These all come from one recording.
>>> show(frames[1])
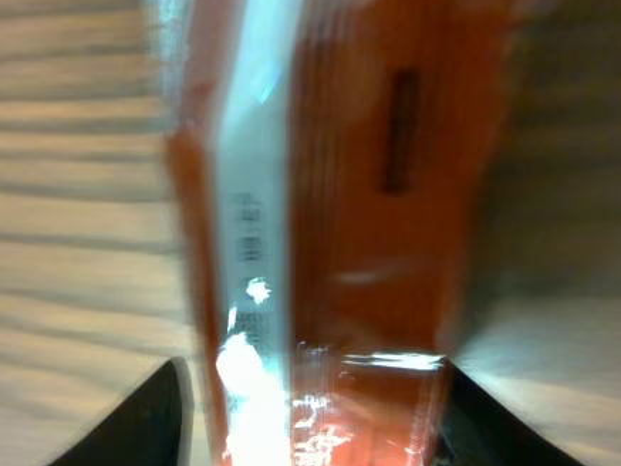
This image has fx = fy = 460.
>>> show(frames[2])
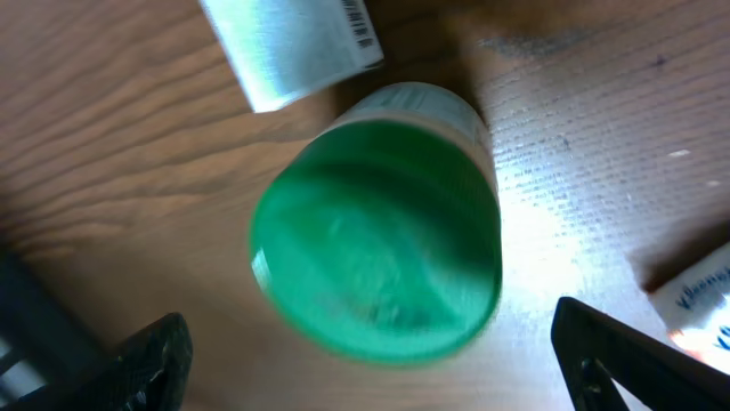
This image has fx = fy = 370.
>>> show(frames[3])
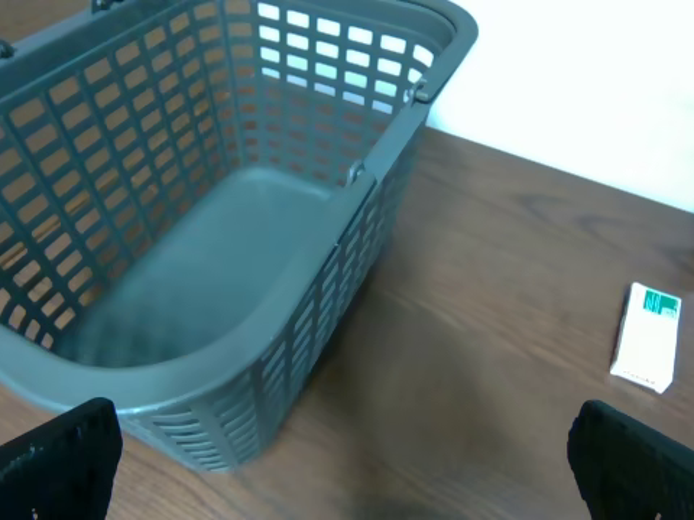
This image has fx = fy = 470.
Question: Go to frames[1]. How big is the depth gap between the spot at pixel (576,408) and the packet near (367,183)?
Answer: 3.0 cm

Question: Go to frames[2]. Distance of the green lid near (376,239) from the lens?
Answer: 8.7 cm

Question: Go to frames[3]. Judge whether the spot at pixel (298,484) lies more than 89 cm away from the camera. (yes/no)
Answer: no

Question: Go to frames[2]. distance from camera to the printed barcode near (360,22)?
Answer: 12.9 cm

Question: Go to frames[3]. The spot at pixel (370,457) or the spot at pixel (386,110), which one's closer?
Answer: the spot at pixel (370,457)

